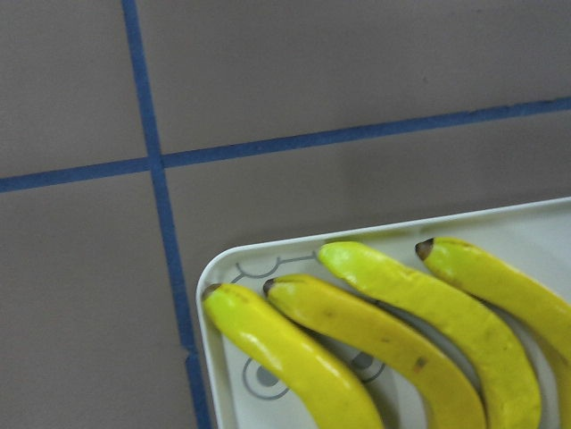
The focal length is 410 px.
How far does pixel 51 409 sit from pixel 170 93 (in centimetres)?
23.4

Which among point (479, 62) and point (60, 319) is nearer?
point (60, 319)

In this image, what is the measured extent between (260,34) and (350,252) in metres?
0.170

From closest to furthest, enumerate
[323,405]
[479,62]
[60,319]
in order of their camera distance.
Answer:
1. [323,405]
2. [60,319]
3. [479,62]

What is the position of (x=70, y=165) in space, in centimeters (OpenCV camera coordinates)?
(-15.1, -3.6, 29.0)

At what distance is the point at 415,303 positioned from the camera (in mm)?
272

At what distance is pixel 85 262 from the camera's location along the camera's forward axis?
288 millimetres

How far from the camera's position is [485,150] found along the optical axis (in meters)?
0.309

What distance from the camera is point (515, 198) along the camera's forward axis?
30.8 cm

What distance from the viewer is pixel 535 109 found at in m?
0.313

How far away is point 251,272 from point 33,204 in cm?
15.8

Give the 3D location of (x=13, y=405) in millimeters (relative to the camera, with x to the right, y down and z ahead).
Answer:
(-186, 128, 281)

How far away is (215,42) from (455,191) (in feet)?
0.676

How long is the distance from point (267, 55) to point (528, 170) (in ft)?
0.696

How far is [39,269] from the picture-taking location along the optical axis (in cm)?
28.6

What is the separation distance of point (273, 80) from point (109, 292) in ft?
0.621

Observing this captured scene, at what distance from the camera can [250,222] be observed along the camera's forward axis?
29.6 centimetres

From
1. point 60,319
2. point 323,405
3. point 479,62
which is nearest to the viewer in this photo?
point 323,405

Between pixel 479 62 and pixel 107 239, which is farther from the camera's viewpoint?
pixel 479 62

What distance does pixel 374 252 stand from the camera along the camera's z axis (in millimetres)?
276

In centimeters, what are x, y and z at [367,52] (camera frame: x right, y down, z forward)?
(6.0, -12.1, 30.6)

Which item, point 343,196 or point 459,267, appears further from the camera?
point 343,196

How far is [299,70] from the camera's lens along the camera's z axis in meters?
0.303
